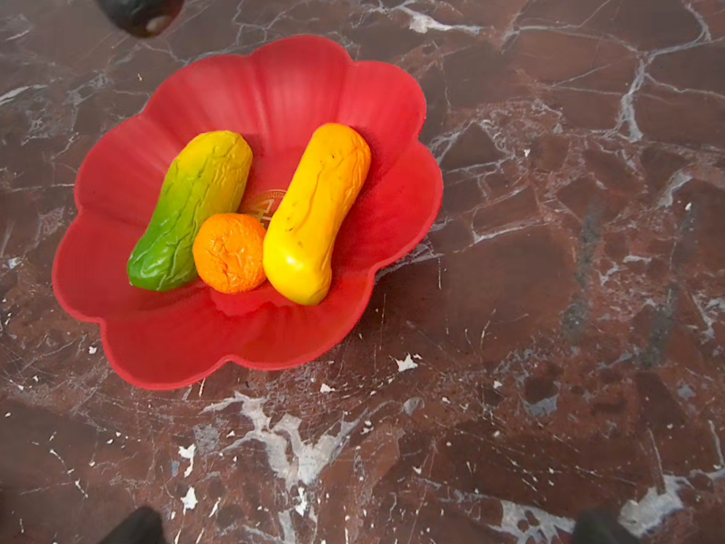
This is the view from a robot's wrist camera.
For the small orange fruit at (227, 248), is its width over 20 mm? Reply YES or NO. YES.
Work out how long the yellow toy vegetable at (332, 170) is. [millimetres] 114 mm.
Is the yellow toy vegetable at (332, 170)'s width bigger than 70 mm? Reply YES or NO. NO.
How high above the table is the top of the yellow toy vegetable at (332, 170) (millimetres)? 48 mm.
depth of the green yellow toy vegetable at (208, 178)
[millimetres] 299 mm.
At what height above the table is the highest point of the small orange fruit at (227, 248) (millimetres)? 51 mm.
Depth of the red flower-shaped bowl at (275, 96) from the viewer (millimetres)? 350 mm.
